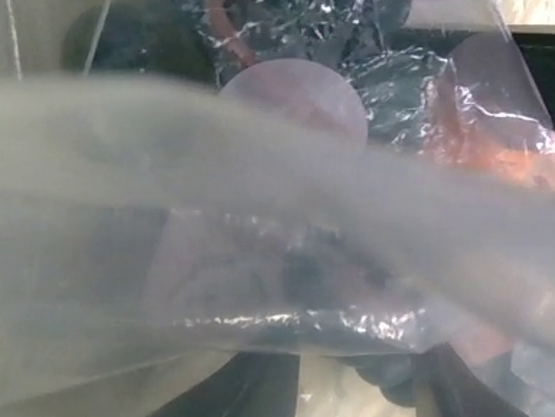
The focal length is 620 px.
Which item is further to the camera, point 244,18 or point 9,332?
point 9,332

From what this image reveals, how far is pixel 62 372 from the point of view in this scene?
0.126 meters

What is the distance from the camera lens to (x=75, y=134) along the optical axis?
107 millimetres

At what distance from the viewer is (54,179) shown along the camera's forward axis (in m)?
0.107

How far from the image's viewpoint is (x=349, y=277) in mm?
107

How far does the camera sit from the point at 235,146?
0.343 ft

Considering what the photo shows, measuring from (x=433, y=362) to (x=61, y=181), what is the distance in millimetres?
70

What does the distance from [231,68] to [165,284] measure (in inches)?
1.57

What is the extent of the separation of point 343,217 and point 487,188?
25 millimetres

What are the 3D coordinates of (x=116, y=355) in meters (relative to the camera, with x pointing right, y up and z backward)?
(-0.030, -0.028, -0.125)

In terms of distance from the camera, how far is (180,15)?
0.100 metres

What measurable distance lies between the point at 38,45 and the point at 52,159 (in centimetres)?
1.9

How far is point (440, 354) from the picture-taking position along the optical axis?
0.112 m

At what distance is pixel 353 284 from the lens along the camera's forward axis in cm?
10.7

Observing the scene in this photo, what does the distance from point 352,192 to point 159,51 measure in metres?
0.038

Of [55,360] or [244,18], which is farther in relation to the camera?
[55,360]

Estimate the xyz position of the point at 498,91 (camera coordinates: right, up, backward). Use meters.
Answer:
(0.037, 0.020, -0.101)

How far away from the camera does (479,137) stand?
4.04 inches

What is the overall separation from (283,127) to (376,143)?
0.051 feet

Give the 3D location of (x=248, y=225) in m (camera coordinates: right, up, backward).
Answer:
(-0.004, -0.003, -0.107)
